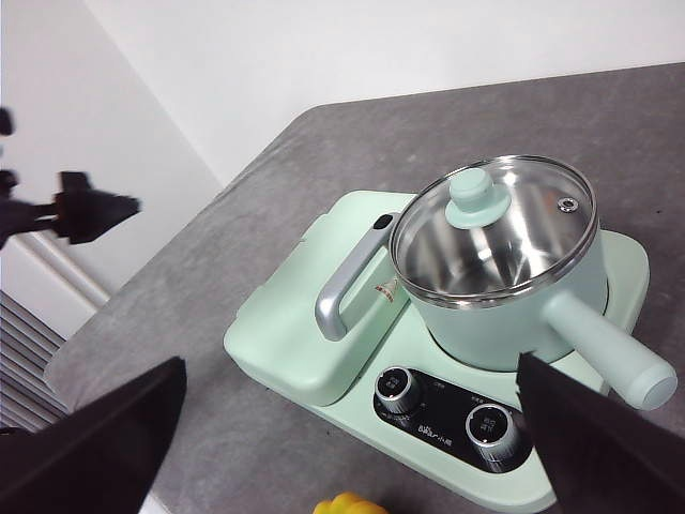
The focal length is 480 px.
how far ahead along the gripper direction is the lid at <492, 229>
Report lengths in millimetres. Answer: About 239 millimetres along the axis.
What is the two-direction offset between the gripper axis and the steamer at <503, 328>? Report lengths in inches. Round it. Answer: The alignment correction needed for the steamer at <503, 328> in the tool frame is 4 inches right and 4 inches down.
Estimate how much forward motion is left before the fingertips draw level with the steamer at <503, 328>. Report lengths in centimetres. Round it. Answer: Looks like 19 centimetres.
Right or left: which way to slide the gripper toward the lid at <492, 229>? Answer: Right, that's it.
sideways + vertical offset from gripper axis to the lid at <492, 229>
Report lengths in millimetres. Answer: To line the gripper up with the lid at <492, 229> in its own frame, it should move 105 millimetres right and 40 millimetres down.
